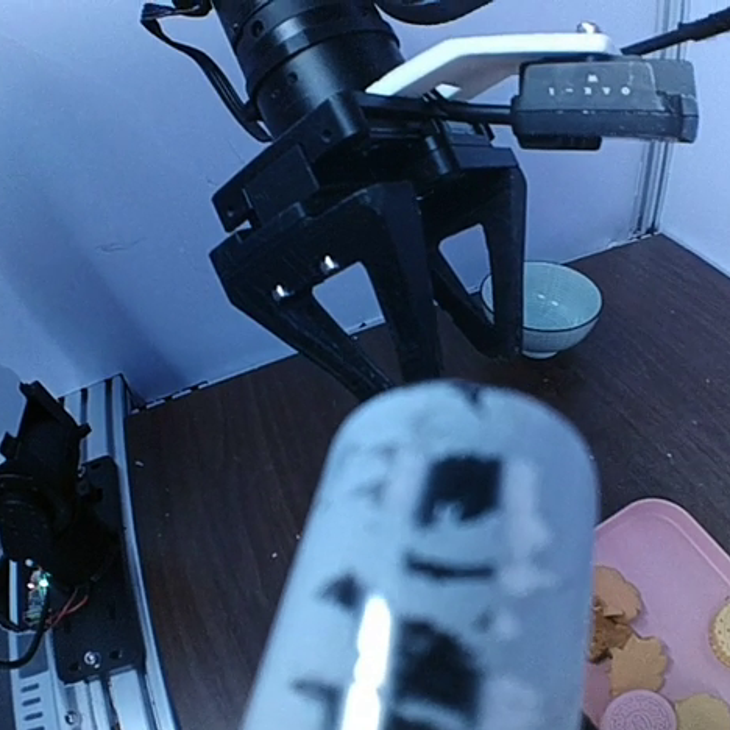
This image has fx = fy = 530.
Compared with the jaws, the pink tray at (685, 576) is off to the right.
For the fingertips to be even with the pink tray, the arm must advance 0.166 m.
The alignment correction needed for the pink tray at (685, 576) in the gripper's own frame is 0.186 m right and 0.166 m down.
